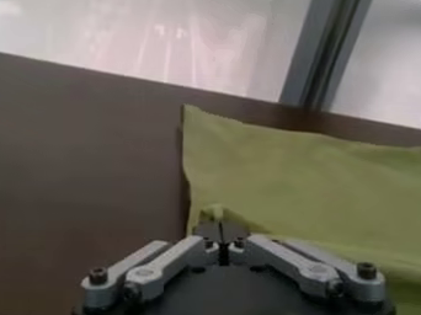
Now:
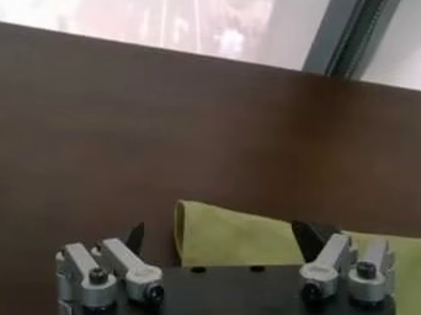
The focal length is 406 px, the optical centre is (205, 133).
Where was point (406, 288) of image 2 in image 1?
[334, 228]
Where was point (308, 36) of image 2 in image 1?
[279, 83]
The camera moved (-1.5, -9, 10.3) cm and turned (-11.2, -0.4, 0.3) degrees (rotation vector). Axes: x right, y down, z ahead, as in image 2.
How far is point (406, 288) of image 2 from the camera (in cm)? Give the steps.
Match in image 1: (334, 228)
Lens distortion: small
Corrected for the turn = (334, 228) rotated by (11.2, 0.4, -0.3) degrees = (334, 146)
Disparity in y = 146 − 288 = -142 px
Pixels from centre = 146 − 133 = 13 px
Depth = (focal length × move down − pixels from centre × move ahead) ÷ disparity = (406 × (-9) − 13 × 10.3) ÷ (-142) = (-3654 − 133.9) ÷ (-142) = -3787.9 ÷ (-142) = 26.7 cm
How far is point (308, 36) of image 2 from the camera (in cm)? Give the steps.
Match in image 1: (279, 83)
Lens distortion: small
Corrected for the turn = (279, 83) rotated by (11.2, 0.4, -0.3) degrees = (285, -1)
Disparity in y = -1 − 36 = -37 px
Pixels from centre = -1 − 133 = -134 px
Depth = (focal length × move down − pixels from centre × move ahead) ÷ disparity = (406 × (-9) − (-134) × 10.3) ÷ (-37) = (-3654 − (-1380.2)) ÷ (-37) = -2273.8 ÷ (-37) = 61.5 cm
